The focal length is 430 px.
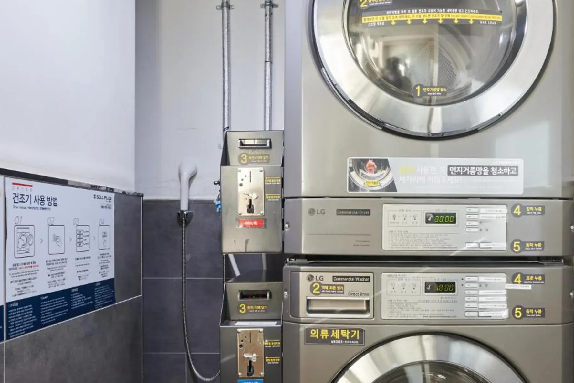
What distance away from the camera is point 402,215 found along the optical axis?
985mm

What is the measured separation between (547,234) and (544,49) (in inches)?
16.7

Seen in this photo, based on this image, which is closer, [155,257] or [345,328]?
[345,328]

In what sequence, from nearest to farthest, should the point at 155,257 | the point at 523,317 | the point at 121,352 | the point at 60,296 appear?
the point at 523,317 < the point at 60,296 < the point at 121,352 < the point at 155,257

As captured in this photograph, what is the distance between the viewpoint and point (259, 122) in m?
1.95

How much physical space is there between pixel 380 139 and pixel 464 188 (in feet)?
0.75

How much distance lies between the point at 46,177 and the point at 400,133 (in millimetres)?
837

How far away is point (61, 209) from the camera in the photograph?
1.12 metres

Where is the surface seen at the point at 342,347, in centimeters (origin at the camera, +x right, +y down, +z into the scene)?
(13, 37, 97)

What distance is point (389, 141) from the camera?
1.00m

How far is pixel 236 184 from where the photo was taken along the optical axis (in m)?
1.22

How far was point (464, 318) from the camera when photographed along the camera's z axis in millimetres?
943

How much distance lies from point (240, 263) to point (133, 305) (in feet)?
1.65

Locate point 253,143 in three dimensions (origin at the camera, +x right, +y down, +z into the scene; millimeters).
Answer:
(-91, -135, 1291)

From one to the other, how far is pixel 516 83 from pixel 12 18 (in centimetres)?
111

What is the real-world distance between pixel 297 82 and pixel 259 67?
0.95 m

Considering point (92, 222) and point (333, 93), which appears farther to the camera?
point (92, 222)

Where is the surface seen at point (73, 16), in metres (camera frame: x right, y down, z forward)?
(-0.55, -0.45, 1.23)

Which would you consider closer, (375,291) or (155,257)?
(375,291)

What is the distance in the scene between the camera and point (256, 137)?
1294 mm

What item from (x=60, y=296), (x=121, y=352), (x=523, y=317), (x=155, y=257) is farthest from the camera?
(x=155, y=257)

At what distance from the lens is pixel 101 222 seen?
130 centimetres

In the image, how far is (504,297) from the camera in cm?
94
